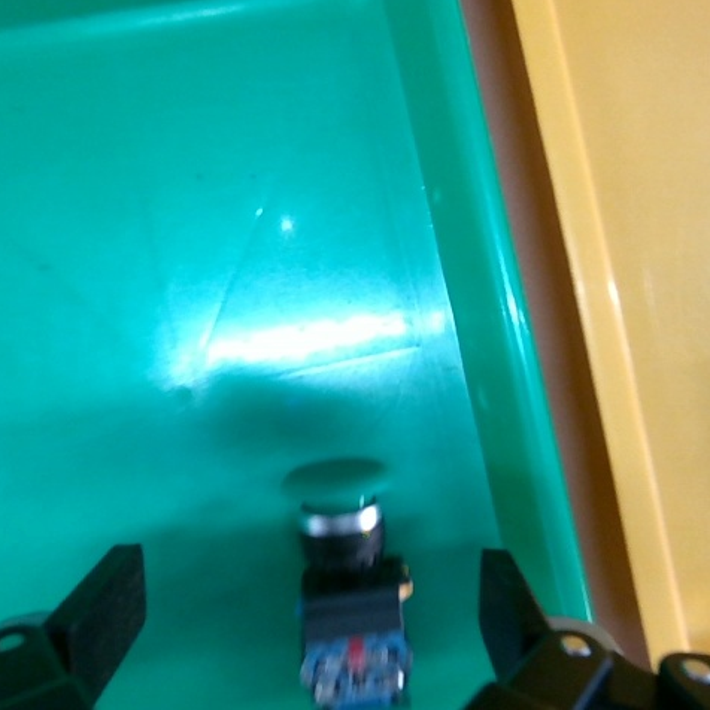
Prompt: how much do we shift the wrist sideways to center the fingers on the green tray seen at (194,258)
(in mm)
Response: 49 mm to the left.

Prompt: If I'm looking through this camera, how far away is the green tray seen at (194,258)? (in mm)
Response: 216 mm.

